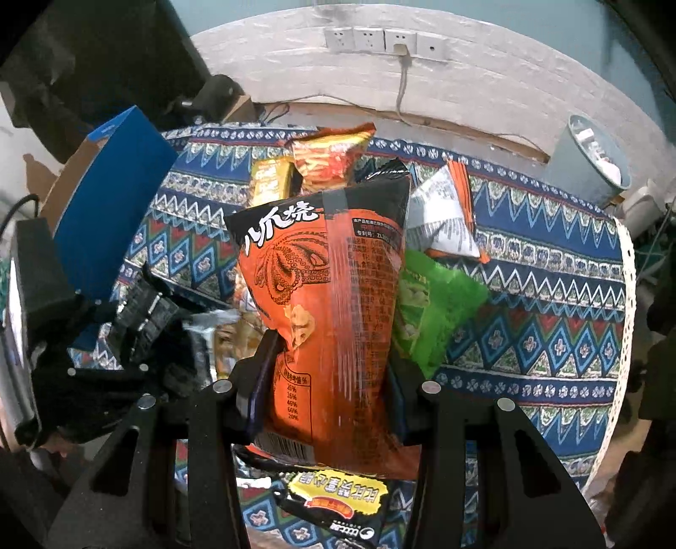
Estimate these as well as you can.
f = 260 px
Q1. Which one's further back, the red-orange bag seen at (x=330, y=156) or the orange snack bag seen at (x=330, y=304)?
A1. red-orange bag

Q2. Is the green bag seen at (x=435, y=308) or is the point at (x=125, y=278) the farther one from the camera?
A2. point at (x=125, y=278)

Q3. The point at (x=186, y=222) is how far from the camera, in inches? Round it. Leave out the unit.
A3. 10

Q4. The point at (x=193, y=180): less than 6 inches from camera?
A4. no

